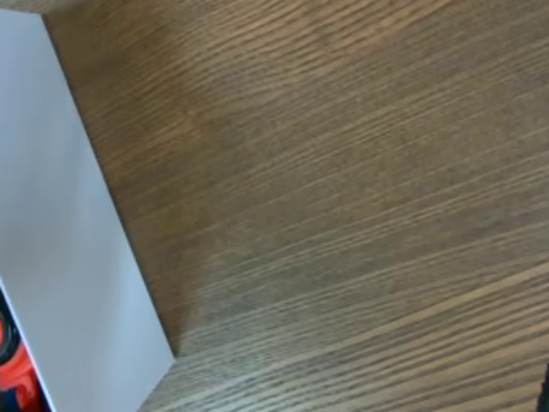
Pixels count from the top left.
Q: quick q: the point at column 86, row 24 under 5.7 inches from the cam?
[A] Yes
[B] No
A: B
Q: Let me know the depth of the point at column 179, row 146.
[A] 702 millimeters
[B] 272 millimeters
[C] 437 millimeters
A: B
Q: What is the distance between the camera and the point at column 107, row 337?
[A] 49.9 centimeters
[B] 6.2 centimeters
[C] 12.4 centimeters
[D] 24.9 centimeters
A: D
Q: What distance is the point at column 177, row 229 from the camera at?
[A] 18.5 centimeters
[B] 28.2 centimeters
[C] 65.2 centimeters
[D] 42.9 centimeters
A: B
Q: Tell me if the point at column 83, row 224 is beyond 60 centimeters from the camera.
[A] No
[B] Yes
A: A
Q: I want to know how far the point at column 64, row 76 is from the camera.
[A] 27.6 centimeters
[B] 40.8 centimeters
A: A
